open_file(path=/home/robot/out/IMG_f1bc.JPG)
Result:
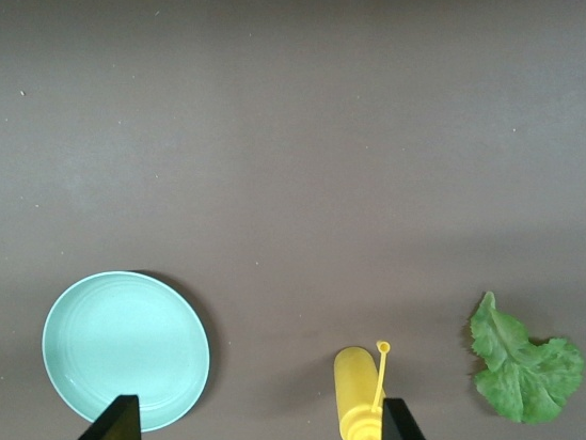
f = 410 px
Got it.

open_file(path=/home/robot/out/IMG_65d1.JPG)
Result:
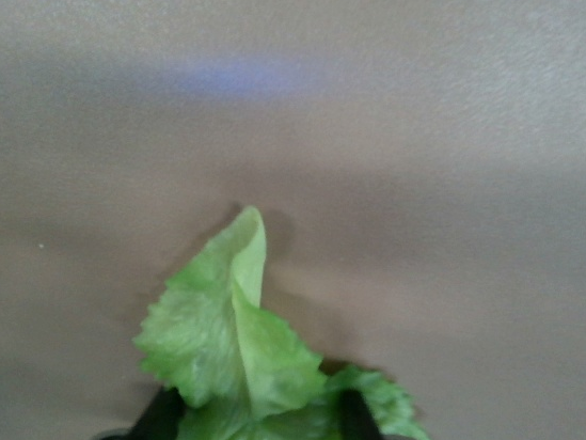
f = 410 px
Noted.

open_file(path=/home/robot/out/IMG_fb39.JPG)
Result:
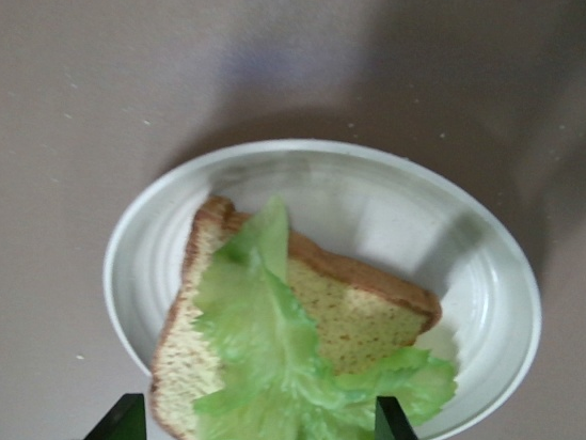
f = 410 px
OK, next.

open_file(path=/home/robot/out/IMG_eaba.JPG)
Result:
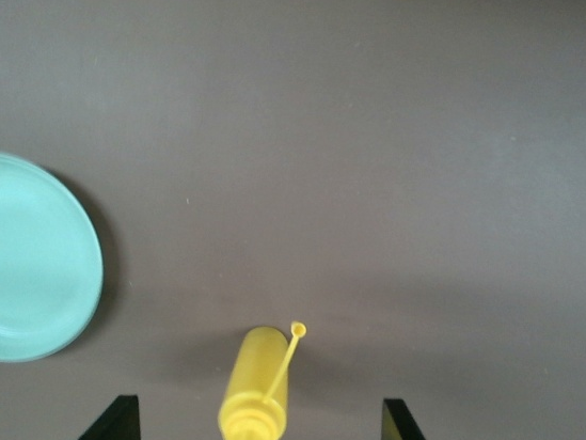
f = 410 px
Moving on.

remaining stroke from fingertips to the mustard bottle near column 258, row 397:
0.122 m
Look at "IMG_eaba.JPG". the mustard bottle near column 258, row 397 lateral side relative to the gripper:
Left
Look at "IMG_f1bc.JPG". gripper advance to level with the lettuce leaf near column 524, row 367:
0.292 m
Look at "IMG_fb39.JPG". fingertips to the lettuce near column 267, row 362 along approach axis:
0.019 m
